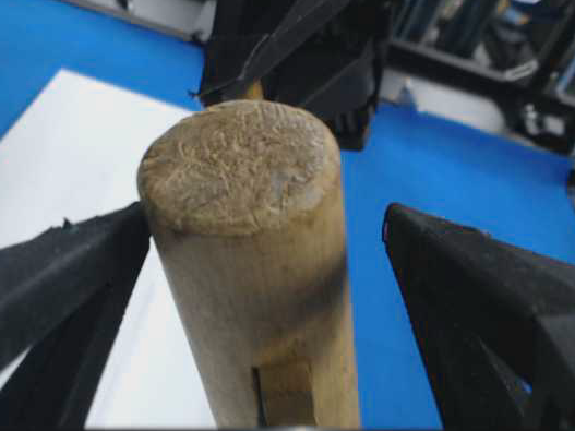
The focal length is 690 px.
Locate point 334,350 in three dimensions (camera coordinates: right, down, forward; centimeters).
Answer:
(1.1, 3.1, 16.1)

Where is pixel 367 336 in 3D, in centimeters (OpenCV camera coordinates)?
(5.3, 8.1, 47.1)

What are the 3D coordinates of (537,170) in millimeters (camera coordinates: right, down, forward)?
(261, -47, 735)

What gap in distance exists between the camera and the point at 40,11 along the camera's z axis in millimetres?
671

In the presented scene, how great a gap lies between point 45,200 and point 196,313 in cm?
35.2

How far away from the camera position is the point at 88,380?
0.132 m

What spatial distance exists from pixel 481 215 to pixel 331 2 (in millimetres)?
423

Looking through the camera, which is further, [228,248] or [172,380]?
[172,380]

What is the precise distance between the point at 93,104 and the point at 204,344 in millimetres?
459

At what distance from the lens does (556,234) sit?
0.652 metres

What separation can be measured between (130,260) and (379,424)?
301 mm

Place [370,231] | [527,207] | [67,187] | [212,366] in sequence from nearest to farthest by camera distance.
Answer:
[212,366] < [67,187] < [370,231] < [527,207]

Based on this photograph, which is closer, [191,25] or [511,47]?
[191,25]

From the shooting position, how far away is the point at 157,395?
376 mm

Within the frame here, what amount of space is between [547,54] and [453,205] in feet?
1.140

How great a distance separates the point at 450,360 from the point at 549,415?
0.042 meters

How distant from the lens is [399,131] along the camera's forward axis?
2.328ft

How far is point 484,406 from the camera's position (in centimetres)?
12.6

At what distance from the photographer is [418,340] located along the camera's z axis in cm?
14.2

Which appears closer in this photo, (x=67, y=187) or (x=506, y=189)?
(x=67, y=187)

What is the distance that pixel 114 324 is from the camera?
145 mm

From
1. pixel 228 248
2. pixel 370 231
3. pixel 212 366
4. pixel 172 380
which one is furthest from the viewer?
pixel 370 231

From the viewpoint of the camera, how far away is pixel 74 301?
4.77 inches
